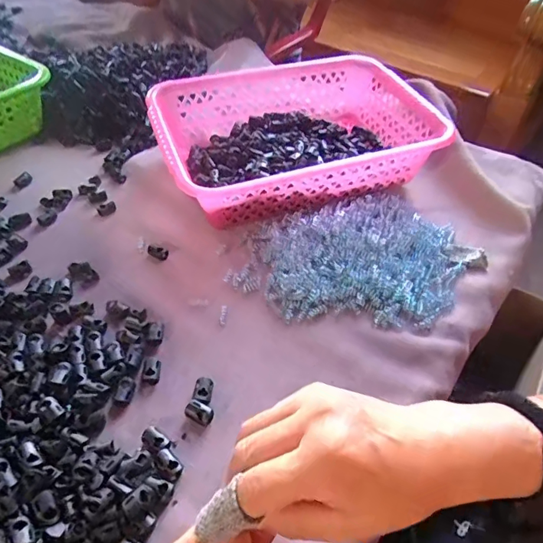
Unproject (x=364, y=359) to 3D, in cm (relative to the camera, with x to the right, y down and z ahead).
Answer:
(7.8, 7.4, 38.6)

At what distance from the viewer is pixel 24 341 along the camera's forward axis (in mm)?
378

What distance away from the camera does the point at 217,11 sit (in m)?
0.939

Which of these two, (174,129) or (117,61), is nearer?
(174,129)

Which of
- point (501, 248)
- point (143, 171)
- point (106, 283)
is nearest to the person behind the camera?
point (106, 283)

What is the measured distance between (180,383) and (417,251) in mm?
262

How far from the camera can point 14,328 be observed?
1.267 feet

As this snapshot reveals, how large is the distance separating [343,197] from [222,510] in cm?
37.4

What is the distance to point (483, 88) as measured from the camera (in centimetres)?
119.6

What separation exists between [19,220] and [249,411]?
32.7cm

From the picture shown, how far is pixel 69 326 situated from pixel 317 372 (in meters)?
0.215

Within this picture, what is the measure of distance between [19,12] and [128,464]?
96.8cm

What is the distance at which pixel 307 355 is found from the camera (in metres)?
0.386

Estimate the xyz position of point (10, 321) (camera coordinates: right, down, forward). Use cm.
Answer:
(-22.3, 4.3, 39.0)

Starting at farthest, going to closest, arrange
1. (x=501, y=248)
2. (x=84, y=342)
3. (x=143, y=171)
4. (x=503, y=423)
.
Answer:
(x=143, y=171) > (x=501, y=248) > (x=84, y=342) > (x=503, y=423)

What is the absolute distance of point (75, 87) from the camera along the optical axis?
0.608 m

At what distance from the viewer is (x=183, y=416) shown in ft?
1.125

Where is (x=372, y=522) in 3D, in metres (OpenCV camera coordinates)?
(0.049, 0.122, 0.223)

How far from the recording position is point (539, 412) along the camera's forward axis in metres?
0.275

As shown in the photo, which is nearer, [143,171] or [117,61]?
[143,171]

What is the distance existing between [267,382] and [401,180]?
305 mm

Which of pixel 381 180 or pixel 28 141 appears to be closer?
pixel 381 180

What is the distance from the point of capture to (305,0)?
0.945 m
